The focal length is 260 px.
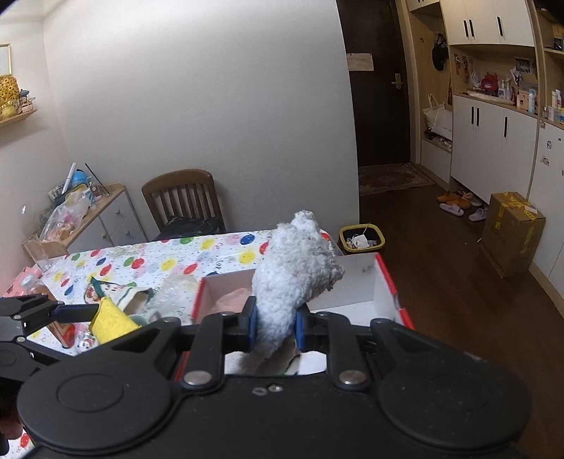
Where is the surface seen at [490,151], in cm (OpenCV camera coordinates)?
(159.1, -66.7, 138.5)

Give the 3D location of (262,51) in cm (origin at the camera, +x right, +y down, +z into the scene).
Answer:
(-6.7, -86.3, 96.5)

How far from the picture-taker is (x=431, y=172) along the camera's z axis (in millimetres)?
2429

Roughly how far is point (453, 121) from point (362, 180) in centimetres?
114.6

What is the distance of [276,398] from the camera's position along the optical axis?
5.1 cm

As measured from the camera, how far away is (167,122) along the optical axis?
1137 millimetres

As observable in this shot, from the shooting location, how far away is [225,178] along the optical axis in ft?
4.33

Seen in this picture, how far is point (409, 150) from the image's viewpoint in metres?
2.72

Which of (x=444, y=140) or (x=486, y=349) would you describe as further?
(x=444, y=140)

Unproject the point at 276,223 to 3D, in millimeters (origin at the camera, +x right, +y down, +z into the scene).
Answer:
(-2, -99, 1471)

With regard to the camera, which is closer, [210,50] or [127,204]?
[210,50]

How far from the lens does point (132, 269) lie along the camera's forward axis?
647 mm

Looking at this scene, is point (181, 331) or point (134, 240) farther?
point (134, 240)

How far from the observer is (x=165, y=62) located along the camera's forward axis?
3.154ft

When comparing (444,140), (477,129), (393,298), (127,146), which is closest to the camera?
(393,298)

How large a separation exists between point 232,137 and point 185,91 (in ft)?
1.11

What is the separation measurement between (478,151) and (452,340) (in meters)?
1.50

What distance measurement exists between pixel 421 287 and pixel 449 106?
1926mm

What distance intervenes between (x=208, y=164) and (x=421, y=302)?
4.408 feet

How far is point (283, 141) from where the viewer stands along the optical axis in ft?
4.00

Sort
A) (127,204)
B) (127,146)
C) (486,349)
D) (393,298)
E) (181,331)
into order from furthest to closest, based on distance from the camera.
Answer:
(127,204)
(127,146)
(486,349)
(393,298)
(181,331)

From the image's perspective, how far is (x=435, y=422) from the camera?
0.04m

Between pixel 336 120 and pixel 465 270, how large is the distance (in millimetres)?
1192
